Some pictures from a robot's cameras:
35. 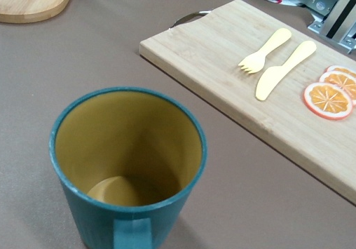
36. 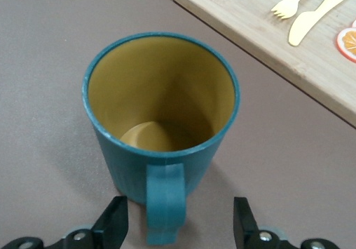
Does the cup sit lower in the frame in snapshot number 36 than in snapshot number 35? no
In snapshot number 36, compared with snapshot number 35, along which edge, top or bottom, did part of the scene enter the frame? bottom
